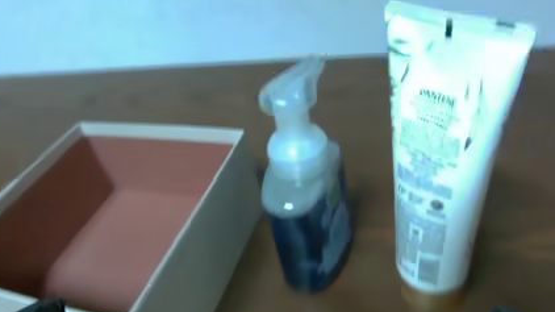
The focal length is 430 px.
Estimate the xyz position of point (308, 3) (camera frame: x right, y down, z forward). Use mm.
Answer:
(43, -213, 611)

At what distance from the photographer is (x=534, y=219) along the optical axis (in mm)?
348

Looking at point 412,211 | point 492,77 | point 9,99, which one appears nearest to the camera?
point 492,77

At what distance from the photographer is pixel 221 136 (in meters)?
0.376

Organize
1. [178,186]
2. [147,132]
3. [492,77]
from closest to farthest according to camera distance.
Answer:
[492,77] < [147,132] < [178,186]

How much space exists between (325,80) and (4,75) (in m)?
0.661

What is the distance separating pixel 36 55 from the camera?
805 mm

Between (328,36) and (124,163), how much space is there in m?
0.350

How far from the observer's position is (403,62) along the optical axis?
0.717 ft

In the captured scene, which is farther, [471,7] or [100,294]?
[471,7]

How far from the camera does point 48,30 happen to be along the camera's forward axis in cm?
76.2

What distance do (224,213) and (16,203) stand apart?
0.192 meters

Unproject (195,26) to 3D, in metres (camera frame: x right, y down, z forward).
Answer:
(-0.129, -0.202, 0.681)

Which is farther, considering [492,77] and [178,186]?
[178,186]

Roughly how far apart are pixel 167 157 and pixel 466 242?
277mm

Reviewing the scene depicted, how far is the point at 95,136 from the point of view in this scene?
432mm

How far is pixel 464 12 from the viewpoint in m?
0.564

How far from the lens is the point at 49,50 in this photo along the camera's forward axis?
0.790 metres

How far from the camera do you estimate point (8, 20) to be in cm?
76.7

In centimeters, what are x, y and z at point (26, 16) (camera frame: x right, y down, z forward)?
(-44.0, -24.4, 75.2)

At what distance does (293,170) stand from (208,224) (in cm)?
8.1

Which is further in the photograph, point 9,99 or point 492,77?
point 9,99

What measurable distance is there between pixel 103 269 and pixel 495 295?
335mm
